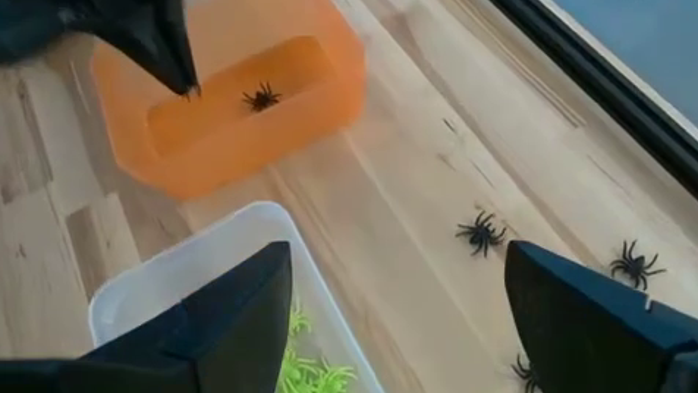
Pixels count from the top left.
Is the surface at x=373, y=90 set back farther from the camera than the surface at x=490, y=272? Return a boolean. True
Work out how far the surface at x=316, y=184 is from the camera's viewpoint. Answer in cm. About 36.7 cm.
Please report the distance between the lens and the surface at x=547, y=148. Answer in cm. About 35.5 cm.
